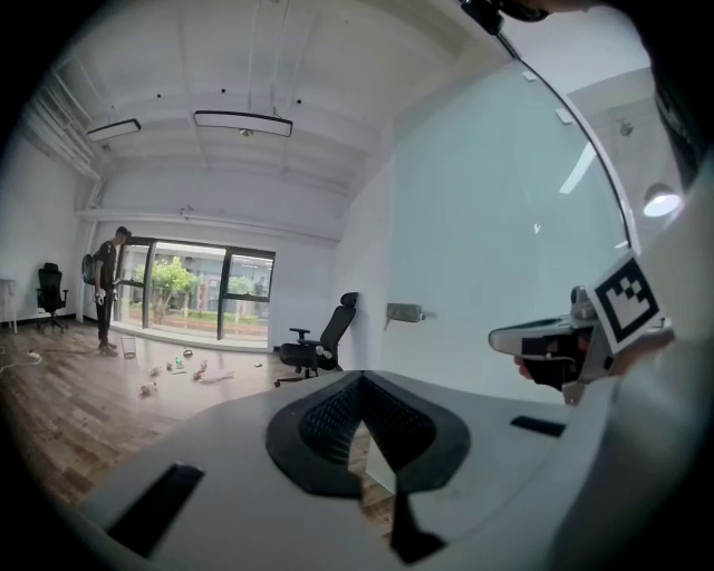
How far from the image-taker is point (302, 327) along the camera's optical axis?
2.87 meters

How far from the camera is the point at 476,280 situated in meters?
0.48

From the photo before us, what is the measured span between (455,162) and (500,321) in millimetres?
625

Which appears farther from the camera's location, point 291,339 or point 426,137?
point 291,339

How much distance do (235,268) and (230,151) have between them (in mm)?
2088

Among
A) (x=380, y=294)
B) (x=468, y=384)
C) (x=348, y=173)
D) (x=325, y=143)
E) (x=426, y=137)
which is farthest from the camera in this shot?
(x=348, y=173)

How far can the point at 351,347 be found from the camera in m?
1.94

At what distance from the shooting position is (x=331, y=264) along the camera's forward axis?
308.3 centimetres

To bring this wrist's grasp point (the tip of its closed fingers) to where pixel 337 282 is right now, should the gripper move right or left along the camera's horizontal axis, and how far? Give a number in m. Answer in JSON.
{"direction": "left", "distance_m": 0.338}

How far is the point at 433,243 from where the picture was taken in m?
0.64

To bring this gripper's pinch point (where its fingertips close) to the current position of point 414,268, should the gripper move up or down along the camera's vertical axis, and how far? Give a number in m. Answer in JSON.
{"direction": "up", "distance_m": 0.134}

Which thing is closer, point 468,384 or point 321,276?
point 468,384

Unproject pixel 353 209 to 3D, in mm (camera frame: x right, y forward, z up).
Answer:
(-76, 2443, 1187)

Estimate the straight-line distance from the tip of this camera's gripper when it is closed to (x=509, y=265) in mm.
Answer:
525

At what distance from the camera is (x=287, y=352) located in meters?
1.52

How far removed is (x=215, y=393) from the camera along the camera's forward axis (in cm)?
121.9

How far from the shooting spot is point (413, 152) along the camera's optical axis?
0.74m

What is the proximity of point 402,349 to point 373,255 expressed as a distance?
112.9cm

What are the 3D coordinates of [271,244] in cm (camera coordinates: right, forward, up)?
(-151.8, 272.5, 73.2)

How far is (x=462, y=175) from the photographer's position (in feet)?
1.70

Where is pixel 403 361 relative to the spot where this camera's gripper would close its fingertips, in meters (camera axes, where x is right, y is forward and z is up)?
(0.200, 0.614, -0.296)

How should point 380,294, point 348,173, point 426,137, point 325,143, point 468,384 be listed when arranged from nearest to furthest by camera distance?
point 468,384 < point 426,137 < point 380,294 < point 325,143 < point 348,173

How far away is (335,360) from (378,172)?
87.07 inches

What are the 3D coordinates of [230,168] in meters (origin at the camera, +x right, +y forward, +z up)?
(-2.261, 2.191, 2.086)

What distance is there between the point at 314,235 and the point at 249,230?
3.504 ft

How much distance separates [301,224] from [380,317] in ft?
7.26

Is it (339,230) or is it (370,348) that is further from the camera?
(339,230)
